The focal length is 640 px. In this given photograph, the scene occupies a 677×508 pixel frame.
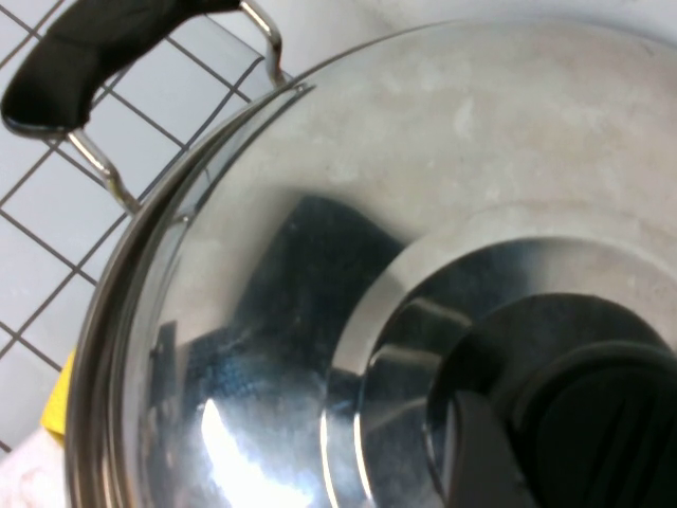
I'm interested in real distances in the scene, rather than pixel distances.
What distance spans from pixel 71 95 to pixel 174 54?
0.761 ft

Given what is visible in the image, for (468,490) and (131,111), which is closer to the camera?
(468,490)

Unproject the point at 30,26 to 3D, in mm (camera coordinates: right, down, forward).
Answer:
(-158, -124, 333)

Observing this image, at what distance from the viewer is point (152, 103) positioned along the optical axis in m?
0.335

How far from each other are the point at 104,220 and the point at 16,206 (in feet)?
0.134

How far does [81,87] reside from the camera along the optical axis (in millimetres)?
127

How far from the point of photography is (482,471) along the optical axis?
0.087 meters

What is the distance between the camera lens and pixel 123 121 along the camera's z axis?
1.087 ft

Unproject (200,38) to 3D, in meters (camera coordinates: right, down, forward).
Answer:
(-0.073, -0.122, 0.345)

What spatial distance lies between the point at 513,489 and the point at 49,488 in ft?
0.785

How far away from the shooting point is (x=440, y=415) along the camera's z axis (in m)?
0.129

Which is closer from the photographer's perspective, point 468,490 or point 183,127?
point 468,490

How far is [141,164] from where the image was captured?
328 millimetres

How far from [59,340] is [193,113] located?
0.131 metres

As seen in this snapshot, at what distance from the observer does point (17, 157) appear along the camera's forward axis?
31.9cm

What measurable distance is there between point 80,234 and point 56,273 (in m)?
0.022

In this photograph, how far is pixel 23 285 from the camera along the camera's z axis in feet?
0.987

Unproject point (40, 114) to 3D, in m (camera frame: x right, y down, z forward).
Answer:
(-0.057, -0.029, 0.125)

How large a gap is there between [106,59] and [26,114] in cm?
1.9

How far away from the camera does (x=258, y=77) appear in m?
0.344
